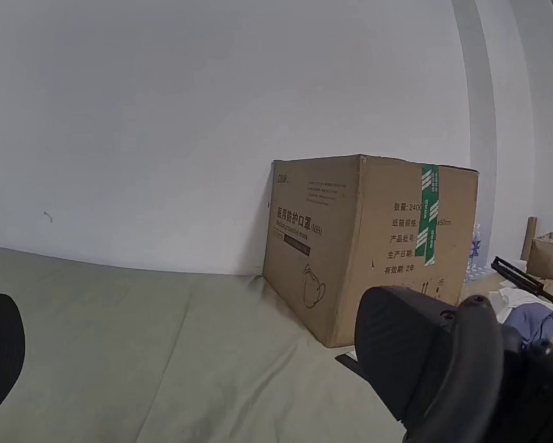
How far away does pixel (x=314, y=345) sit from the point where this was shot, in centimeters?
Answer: 78 cm
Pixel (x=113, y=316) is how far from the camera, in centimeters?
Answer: 70 cm
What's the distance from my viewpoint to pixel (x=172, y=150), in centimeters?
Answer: 110 cm
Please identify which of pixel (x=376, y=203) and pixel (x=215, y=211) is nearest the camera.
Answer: pixel (x=376, y=203)
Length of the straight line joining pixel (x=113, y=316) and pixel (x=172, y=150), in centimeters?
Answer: 69 cm
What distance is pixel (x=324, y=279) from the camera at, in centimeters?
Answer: 84 cm
